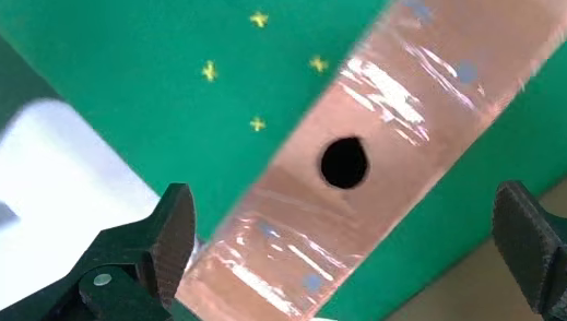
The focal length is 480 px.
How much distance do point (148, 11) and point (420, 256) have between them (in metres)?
0.33

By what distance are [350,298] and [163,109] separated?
0.829ft

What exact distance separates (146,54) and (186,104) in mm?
57

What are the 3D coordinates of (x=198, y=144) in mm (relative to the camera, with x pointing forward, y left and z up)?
(452, 79, 15)

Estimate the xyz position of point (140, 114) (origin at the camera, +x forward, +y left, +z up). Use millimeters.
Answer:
(458, 133, 43)

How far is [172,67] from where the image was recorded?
43.8cm

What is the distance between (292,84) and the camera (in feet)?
1.36

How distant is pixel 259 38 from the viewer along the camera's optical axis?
410mm

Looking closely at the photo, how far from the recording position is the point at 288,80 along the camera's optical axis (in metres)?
0.41

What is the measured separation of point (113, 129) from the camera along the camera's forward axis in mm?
469

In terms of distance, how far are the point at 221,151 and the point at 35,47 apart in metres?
0.20

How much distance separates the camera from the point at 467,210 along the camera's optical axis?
40.4 centimetres

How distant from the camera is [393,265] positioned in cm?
43.6

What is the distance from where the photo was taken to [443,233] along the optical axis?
415 mm

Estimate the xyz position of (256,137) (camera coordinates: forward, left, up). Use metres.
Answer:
(0.435, 0.024, 0.021)

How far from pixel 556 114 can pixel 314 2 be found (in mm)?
214

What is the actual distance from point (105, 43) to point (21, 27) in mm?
89

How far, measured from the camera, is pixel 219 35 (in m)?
0.42
